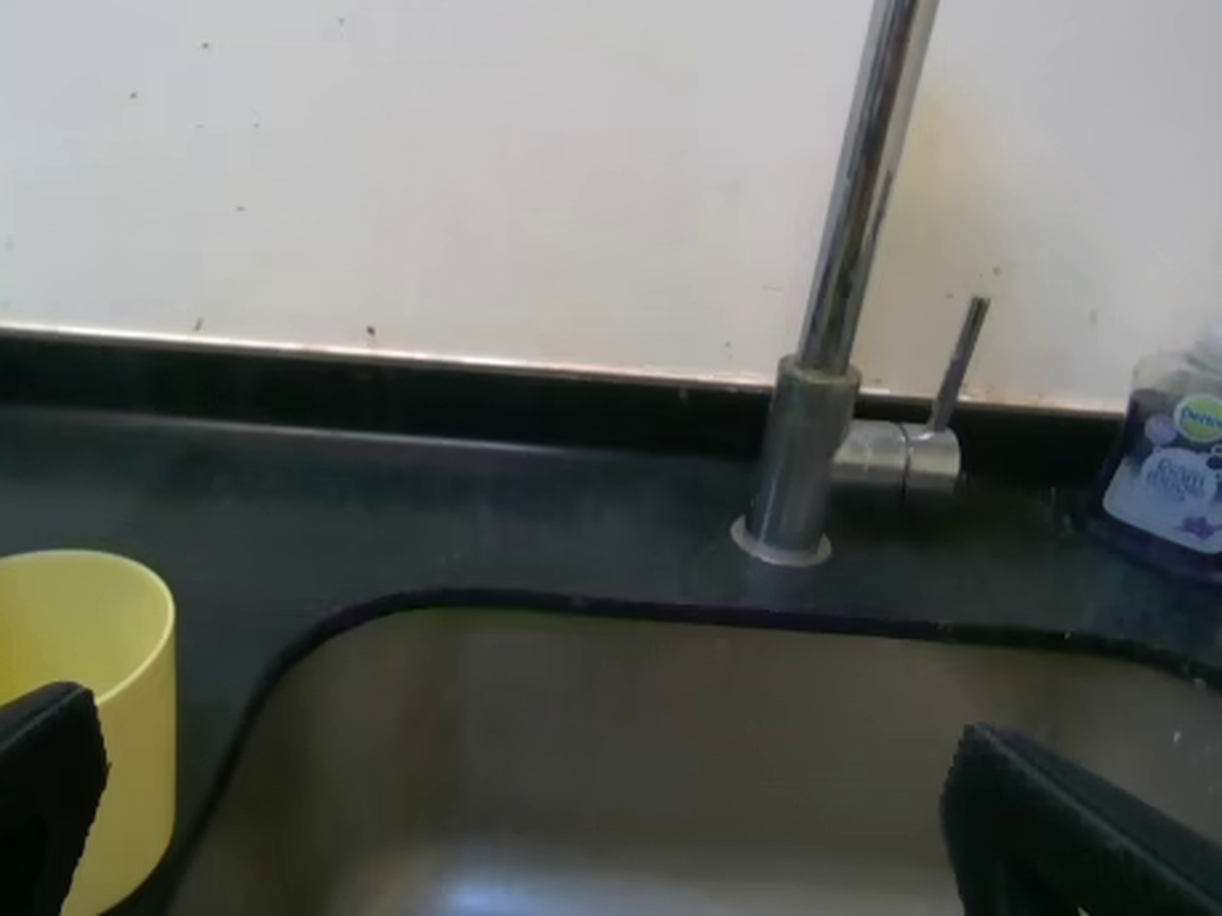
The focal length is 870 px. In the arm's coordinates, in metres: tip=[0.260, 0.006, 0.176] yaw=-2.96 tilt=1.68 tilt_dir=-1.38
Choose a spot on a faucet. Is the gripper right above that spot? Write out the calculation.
Faucet: pixel (847, 278)
Where the gripper would land: below the picture
Gap right in the picture ≈ 0.120 m
Gap up in the picture ≈ 0.309 m
Picture right, in the arm's axes = (cos(yaw), sin(yaw)) = (cos(-2.96), sin(-2.96)) = (-0.984, -0.181)
Picture up, in the arm's axes = (-sin(yaw), cos(yaw)) = (0.181, -0.984)
Move = gap right × picture right + gap up × picture up = 0.120 × (-0.984, -0.181) + 0.309 × (0.181, -0.984) = (-0.062, -0.326) m
Target = tip + move = (0.260, 0.006) + (-0.062, -0.326) = (0.198, -0.320) m
Distance to move = √((-0.062)² + (-0.326)²) = 0.332 m
Lined up (within 0.02 m)? 0.332 ≥ 0.02, so no
